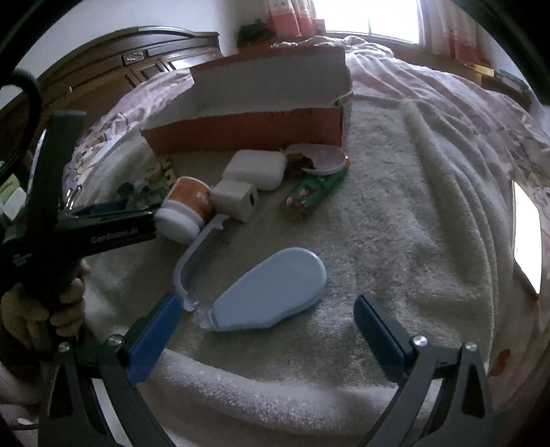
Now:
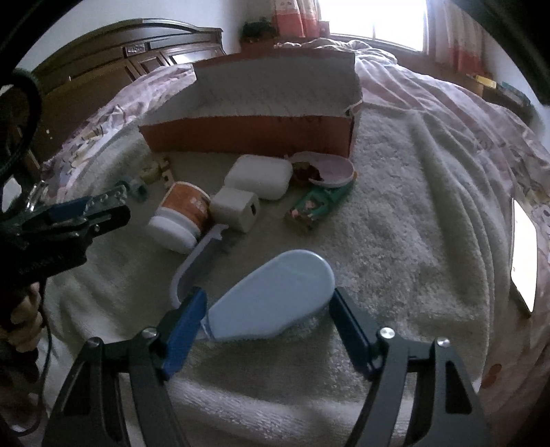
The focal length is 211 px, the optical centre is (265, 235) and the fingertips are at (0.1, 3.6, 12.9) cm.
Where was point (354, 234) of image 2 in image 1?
[348, 218]
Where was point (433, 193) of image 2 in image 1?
[429, 177]
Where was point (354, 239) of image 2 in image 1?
[349, 223]
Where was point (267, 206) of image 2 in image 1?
[264, 196]
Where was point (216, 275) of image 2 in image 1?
[217, 265]
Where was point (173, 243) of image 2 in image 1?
[178, 233]
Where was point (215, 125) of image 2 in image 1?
[212, 125]
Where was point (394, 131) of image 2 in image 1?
[388, 120]
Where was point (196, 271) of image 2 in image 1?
[199, 259]
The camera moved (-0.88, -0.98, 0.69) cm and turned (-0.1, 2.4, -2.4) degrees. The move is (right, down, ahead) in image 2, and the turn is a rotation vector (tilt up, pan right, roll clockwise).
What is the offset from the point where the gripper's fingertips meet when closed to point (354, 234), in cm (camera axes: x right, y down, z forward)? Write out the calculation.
In image 1: (348, 218)
Lens distortion: small
With the camera's turn undone = (348, 218) rotated by (0.1, -2.4, 2.4) degrees = (339, 221)
Shift in x = 339 - 354 = -15 px
Pixels from centre = 339 - 265 = 74 px
Depth = (focal length * move right - pixels from centre * move ahead) / shift = (211 * (-0.88) - 74 * 0.69) / (-15) = (-185.68 - 51.06) / (-15) = -236.74 / (-15) = 15.8 cm
Right of the camera ≈ 7.0 cm
Down from the camera ≈ -0.1 cm
Offset = (right, down, depth) - fingertips = (7.0, -0.1, 15.8) - (0.1, 3.6, 12.9) = (6.9, -3.7, 2.9) cm
Between the fingers? no
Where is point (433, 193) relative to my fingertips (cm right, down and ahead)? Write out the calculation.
In image 1: (429, 177)
Lens distortion: too large to triangulate
Estimated depth ≈ 15.5 cm
Right of the camera ≈ 16.4 cm
Down from the camera ≈ -4.1 cm
Offset = (right, down, depth) - fingertips = (16.4, -4.1, 15.5) - (0.1, 3.6, 12.9) = (16.3, -7.7, 2.6) cm
Between the fingers? no
